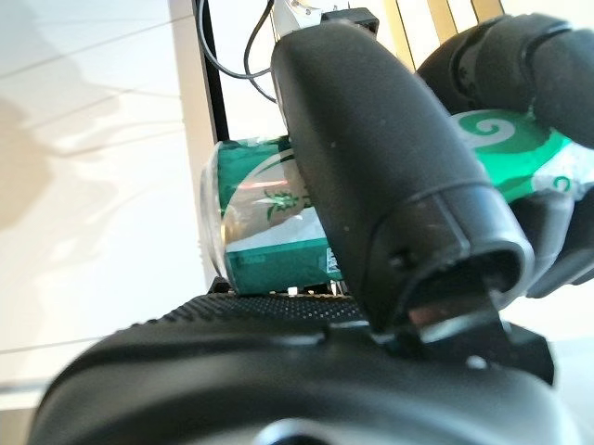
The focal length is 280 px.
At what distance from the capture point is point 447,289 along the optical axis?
0.175ft

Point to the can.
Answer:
[264,236]
